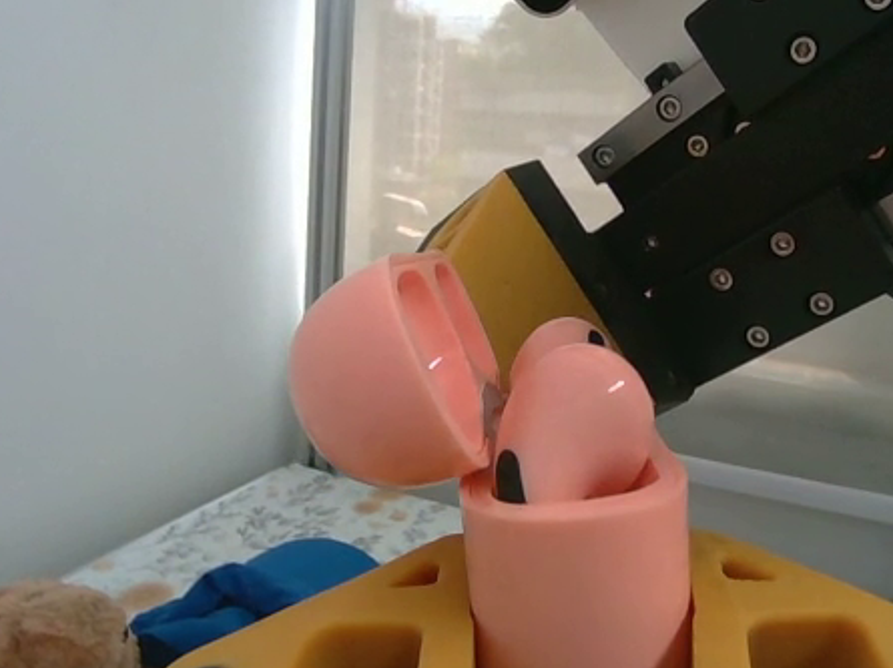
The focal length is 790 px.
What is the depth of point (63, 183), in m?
0.628
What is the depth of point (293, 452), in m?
0.919
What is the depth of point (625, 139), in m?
0.181
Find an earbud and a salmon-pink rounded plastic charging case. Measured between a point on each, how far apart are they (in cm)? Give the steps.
Earbud: pixel (578, 424), depth ~ 7.2 cm
Salmon-pink rounded plastic charging case: pixel (578, 584), depth ~ 6.6 cm
Difference across the image ~ 1.2 cm
Depth difference = 7.2 - 6.6 = 0.6 cm
Distance = sqrt(difference across the image**2 + depth difference**2) = sqrt(1.2**2 + 0.6**2) = 1.3 cm
